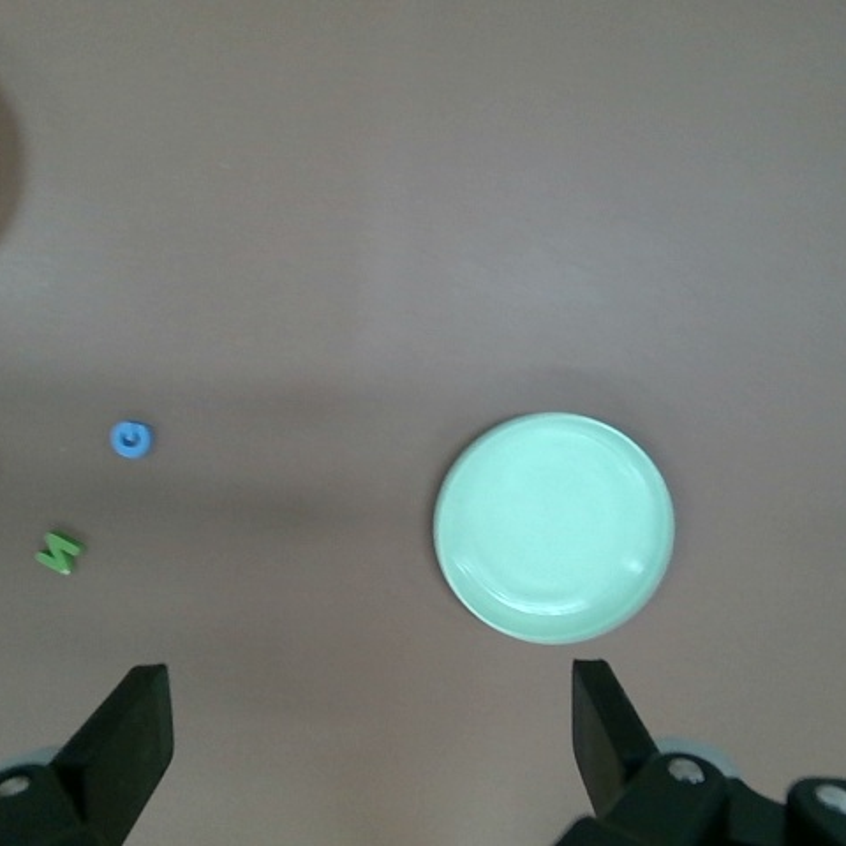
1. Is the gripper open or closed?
Open.
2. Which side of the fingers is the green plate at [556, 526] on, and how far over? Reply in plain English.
Approximately 135 mm right.
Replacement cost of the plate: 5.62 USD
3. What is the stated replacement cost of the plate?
5.62 USD
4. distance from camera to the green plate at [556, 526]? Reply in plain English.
It's roughly 590 mm from the lens.
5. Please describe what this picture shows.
The picture shows a mint green plate, a small blue ring-shaped piece and a small green letter-shaped piece on a plain greyish-brown surface, with two dark gripper fingers at the bottom edge.
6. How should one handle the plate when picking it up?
Grip it gently by the rim.
